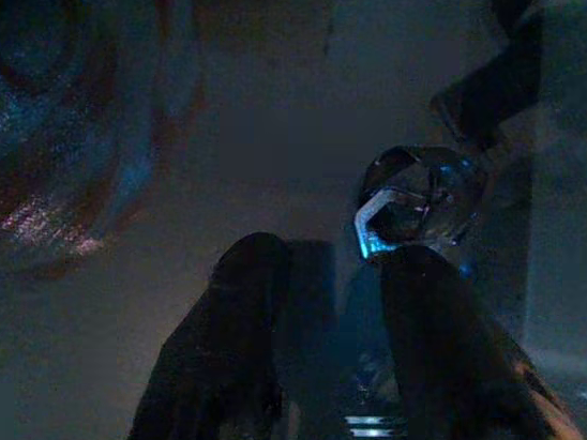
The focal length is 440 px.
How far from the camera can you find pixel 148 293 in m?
0.112

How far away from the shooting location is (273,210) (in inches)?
4.78

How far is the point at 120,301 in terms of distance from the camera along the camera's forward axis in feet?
0.365

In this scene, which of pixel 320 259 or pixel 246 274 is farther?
pixel 320 259

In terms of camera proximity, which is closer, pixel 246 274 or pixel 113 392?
pixel 246 274

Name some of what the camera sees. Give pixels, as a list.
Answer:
- shiny key ring (415,194)

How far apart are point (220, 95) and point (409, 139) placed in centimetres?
5.7

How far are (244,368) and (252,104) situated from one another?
8.2cm

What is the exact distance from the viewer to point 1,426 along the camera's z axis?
0.104 metres

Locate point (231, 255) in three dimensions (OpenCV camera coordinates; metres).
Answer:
(-0.012, 0.007, 0.087)

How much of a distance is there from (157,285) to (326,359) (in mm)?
47

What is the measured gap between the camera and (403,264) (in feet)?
0.304

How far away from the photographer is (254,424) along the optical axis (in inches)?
2.43

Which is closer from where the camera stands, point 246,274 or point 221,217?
point 246,274

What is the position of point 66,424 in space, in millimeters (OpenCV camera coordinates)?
(-56, 50, 105)

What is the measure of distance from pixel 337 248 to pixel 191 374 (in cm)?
6.4

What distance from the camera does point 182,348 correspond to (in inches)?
2.44

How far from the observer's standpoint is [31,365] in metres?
0.108
